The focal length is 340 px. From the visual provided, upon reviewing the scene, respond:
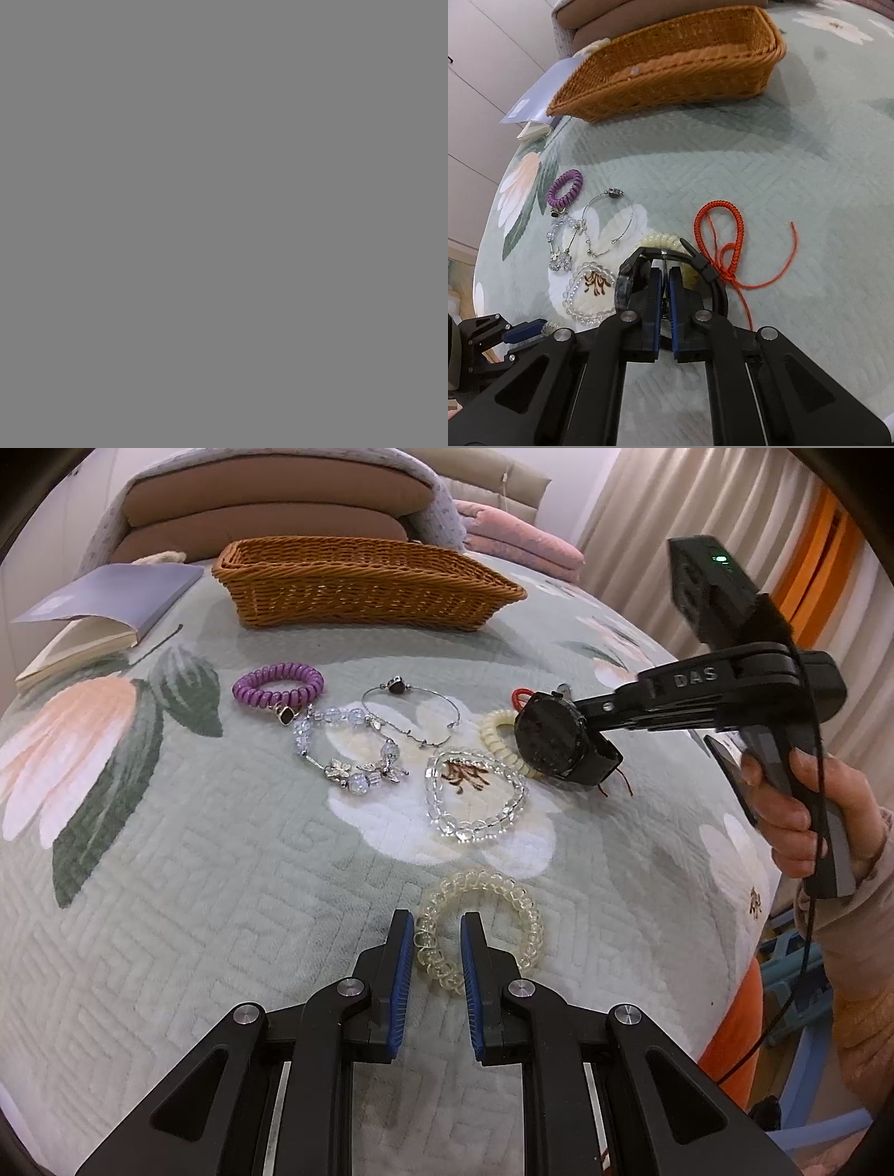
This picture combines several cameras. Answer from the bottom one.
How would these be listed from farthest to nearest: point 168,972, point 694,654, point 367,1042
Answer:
point 694,654
point 168,972
point 367,1042

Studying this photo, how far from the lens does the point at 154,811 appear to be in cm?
11.6

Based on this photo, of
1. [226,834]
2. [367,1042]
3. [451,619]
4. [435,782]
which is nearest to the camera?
[367,1042]

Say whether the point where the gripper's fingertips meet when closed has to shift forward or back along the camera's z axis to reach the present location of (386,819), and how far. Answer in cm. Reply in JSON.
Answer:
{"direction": "forward", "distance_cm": 2.0}

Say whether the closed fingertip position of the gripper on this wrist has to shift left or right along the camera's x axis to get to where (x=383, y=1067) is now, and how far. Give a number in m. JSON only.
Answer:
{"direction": "left", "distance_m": 0.018}

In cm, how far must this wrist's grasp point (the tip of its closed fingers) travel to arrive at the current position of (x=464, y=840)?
4.1

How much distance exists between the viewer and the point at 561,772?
189 mm

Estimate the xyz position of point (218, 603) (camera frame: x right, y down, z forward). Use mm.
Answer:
(-233, -240, 248)

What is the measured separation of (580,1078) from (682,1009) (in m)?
0.145

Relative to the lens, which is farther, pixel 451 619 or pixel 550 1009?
pixel 451 619

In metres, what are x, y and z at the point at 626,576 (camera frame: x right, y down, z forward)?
(1.130, -1.547, 1.444)

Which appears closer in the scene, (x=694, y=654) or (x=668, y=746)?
(x=668, y=746)

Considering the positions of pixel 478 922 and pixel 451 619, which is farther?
pixel 451 619

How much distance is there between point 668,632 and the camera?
4.450 ft

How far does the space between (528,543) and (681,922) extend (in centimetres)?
155.1

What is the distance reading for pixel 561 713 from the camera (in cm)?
17.9

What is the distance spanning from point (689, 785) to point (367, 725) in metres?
0.312

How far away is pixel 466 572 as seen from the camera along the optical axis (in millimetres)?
339

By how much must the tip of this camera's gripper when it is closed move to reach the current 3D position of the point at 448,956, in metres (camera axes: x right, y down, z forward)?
(0.003, 0.012, -0.008)

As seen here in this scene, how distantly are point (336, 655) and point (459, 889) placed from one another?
0.192 meters

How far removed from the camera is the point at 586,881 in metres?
0.164

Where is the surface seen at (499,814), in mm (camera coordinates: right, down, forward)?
(30, -9, 173)

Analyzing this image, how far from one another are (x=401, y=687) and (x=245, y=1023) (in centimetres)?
20.6

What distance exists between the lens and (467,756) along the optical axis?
0.191m

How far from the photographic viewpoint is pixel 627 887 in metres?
0.171

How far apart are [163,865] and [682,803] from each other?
1.185ft

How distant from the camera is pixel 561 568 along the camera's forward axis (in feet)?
3.891
